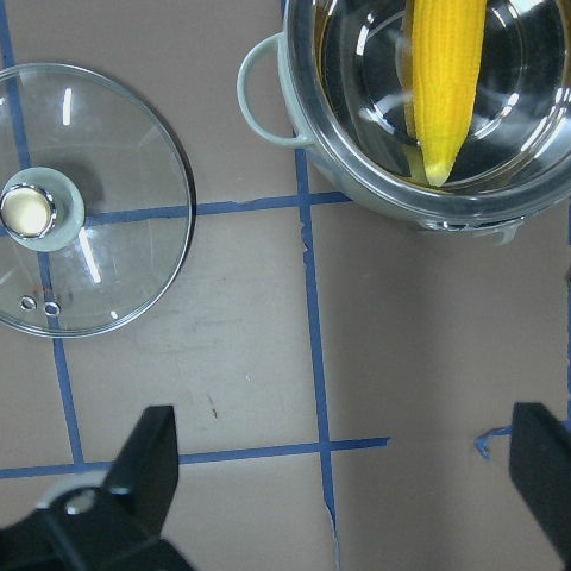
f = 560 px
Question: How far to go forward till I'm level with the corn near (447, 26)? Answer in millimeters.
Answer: approx. 253 millimeters

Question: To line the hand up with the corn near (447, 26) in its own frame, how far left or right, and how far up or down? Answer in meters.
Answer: right 0.080 meters; up 0.163 meters

